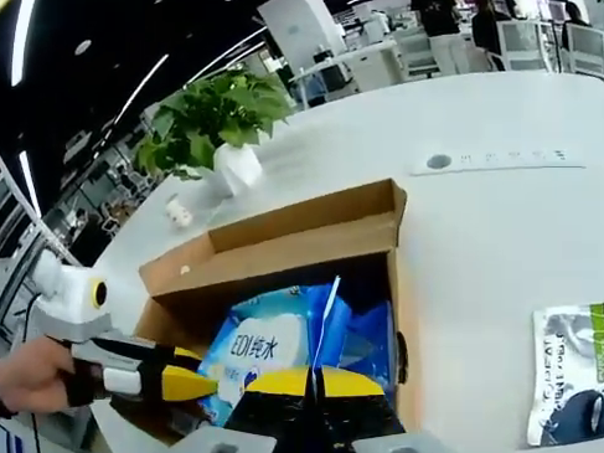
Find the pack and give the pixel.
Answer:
(278, 340)

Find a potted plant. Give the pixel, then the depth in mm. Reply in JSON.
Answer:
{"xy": [218, 122], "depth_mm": 494}

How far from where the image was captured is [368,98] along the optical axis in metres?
0.792

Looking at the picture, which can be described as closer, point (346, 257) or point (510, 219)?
point (346, 257)

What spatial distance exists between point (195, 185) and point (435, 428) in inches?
40.08

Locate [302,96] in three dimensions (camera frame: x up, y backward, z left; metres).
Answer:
(1.955, -3.593, 0.018)

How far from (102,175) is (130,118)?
143.2 cm

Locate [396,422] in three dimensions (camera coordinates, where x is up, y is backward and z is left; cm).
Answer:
(-5.9, -5.9, -2.8)

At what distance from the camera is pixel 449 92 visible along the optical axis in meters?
0.568

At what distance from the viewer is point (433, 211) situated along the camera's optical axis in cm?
29.4

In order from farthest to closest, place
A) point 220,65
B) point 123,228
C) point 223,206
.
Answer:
point 220,65 > point 123,228 > point 223,206

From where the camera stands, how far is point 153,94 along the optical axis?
15.398ft

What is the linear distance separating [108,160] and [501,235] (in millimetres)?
6544

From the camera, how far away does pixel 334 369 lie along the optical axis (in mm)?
101

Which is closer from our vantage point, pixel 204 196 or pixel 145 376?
pixel 145 376

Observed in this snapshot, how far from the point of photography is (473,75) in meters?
0.622

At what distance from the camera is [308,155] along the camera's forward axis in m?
0.608

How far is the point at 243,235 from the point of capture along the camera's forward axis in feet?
1.297

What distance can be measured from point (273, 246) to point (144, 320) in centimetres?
18.9

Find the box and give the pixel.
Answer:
(278, 248)
